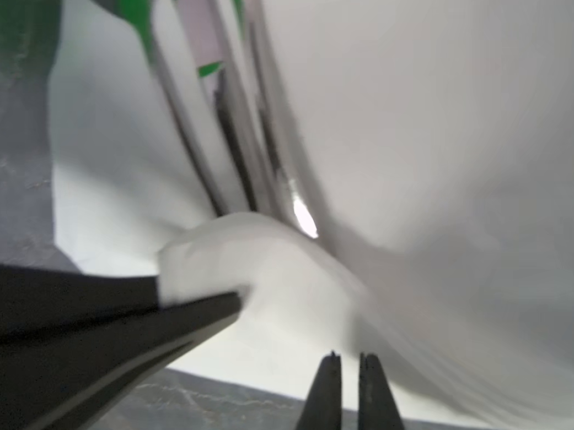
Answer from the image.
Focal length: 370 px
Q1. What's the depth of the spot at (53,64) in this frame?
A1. 15.7 centimeters.

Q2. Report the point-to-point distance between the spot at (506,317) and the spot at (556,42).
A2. 6.3 centimeters.

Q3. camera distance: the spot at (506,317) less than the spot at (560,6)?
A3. No.

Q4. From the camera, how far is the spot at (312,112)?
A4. 9.7 centimeters.

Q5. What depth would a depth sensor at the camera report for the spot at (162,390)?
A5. 22.2 centimeters.

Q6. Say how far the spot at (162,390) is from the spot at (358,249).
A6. 16.1 centimeters.

